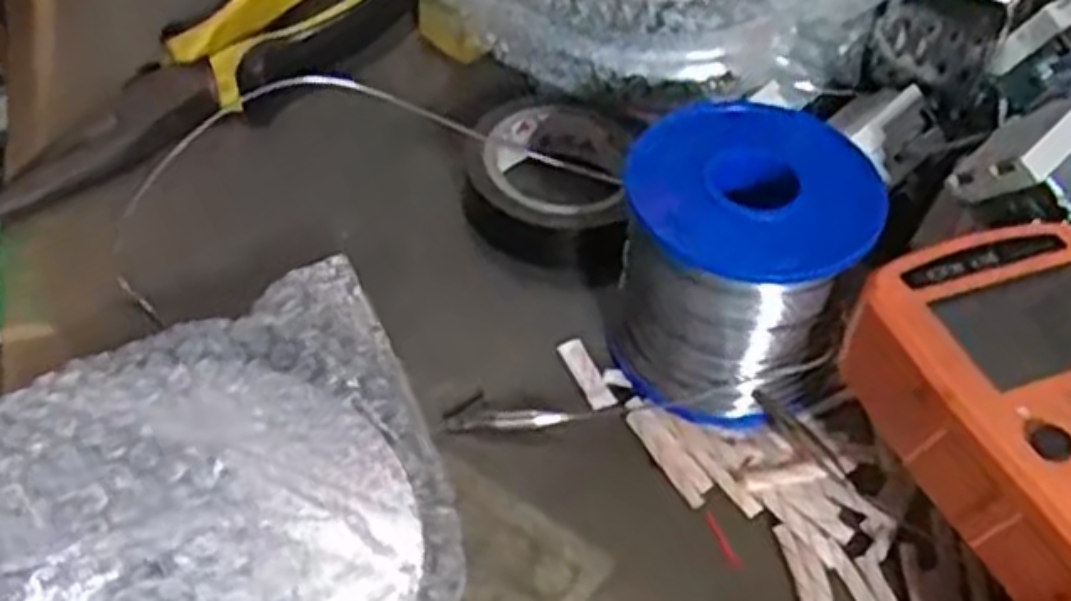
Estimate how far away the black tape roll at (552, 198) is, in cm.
36.1
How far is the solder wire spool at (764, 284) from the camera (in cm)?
30.4
